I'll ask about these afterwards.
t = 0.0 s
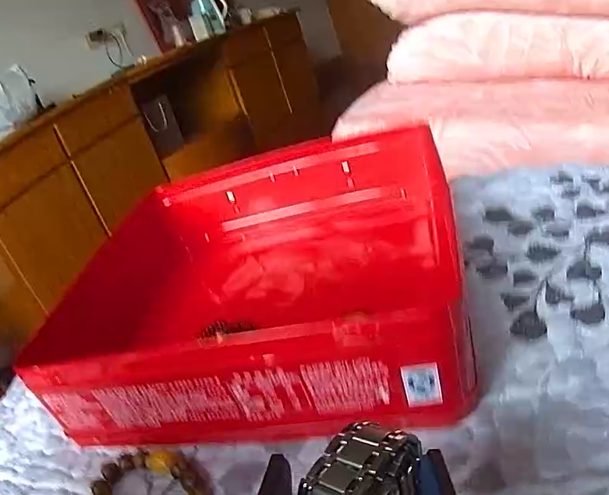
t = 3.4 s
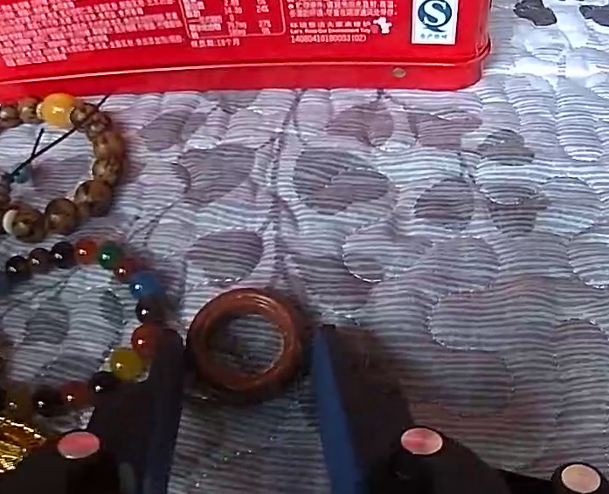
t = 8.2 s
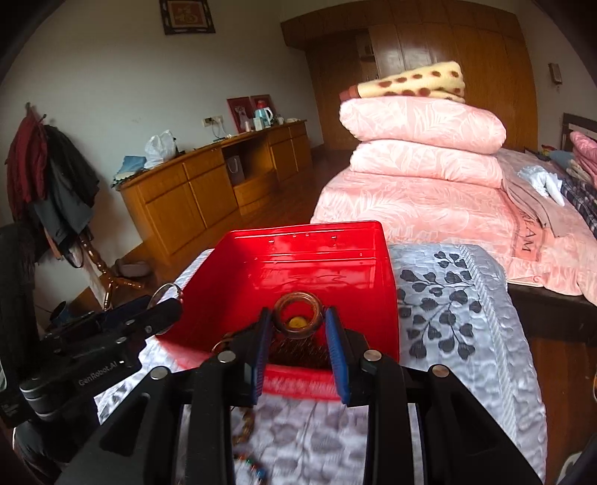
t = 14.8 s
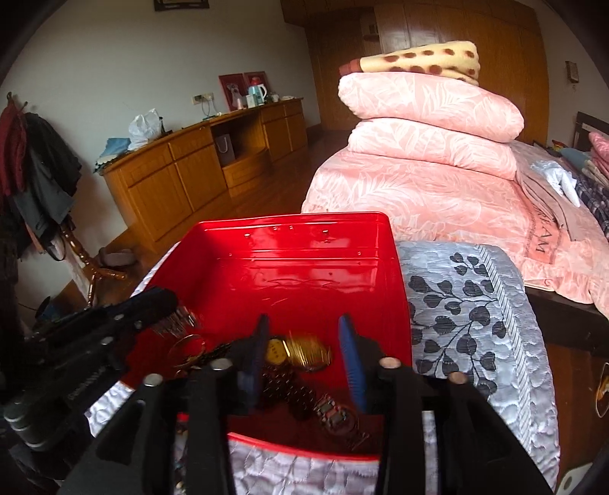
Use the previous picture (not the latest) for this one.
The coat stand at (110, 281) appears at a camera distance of 115.0cm.
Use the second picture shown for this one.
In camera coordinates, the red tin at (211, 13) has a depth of 16.3cm.
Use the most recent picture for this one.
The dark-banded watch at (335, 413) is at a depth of 14.5cm.
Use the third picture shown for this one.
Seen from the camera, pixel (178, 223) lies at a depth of 146.6cm.
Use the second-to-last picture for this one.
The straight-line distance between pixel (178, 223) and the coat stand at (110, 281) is 65.8cm.
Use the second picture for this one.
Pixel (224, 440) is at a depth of 11.8cm.
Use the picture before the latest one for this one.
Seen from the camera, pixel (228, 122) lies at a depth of 213.0cm.
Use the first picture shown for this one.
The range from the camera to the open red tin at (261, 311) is 32.5cm.
